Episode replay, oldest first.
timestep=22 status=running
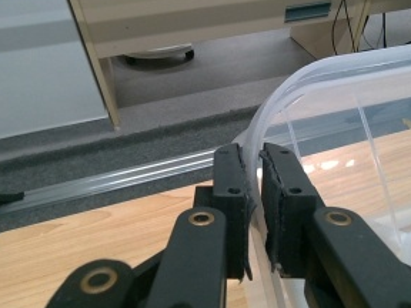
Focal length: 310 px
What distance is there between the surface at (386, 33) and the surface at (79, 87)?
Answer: approx 1.58m
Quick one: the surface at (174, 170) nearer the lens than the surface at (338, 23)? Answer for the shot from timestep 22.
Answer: yes
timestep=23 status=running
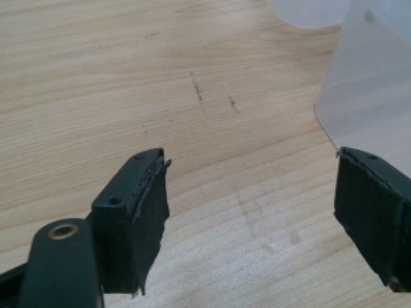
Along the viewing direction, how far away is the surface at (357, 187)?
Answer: I'd say 0.09m.
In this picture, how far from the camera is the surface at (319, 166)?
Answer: Looks like 0.19m.
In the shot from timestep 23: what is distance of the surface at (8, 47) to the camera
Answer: The surface at (8, 47) sits about 0.26m away.
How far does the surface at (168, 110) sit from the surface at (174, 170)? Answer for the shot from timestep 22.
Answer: ~0.39m
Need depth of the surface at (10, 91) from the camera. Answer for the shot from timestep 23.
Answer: I'd estimate 0.23m.
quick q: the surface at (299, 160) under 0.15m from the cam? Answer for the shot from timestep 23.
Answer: no
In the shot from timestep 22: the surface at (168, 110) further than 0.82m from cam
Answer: yes
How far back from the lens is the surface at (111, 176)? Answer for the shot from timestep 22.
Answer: That's 1.19m.
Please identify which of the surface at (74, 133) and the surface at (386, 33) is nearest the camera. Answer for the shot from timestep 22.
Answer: The surface at (74, 133) is closest.
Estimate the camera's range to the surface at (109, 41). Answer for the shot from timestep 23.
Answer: 0.26m.
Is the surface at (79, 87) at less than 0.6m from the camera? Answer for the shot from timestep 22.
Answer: no
